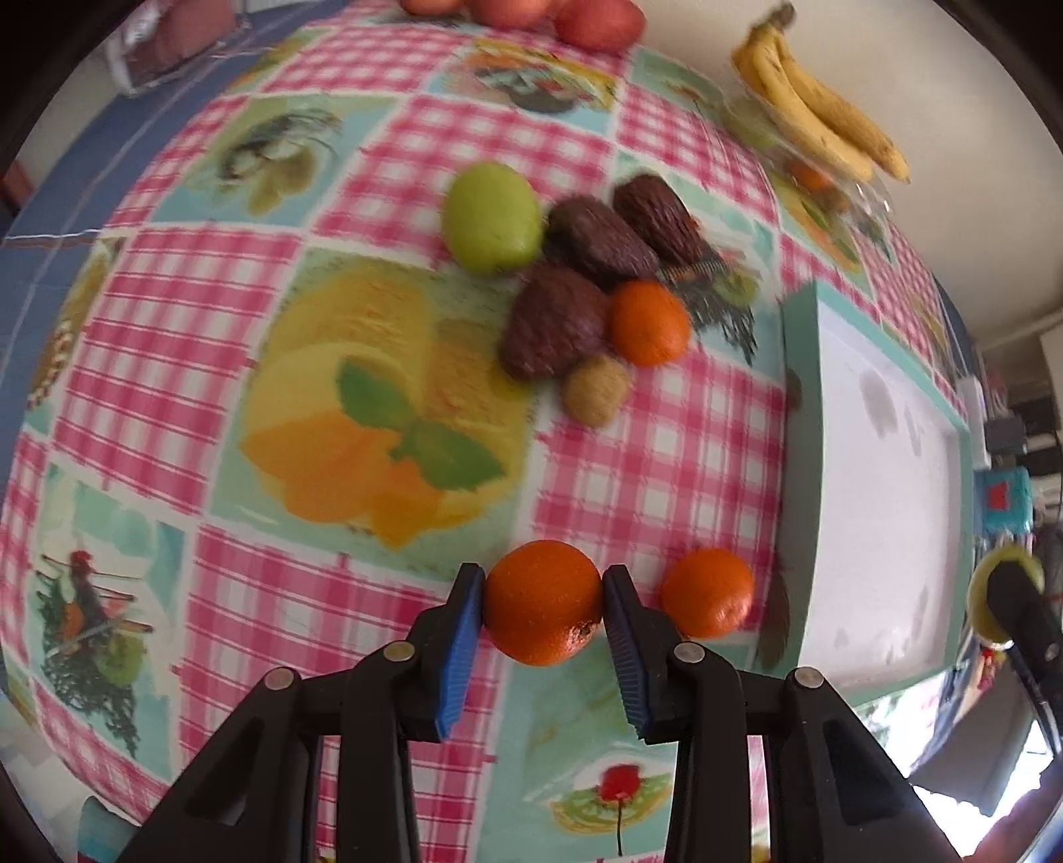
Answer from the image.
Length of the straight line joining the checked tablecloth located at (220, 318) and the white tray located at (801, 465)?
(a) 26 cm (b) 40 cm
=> (a)
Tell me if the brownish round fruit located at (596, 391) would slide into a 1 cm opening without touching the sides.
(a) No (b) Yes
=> (a)
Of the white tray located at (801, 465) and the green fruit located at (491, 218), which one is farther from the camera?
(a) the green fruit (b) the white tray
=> (b)
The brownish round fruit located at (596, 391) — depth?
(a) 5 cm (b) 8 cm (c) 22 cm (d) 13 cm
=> (d)
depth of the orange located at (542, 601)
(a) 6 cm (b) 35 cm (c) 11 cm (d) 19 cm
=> (c)
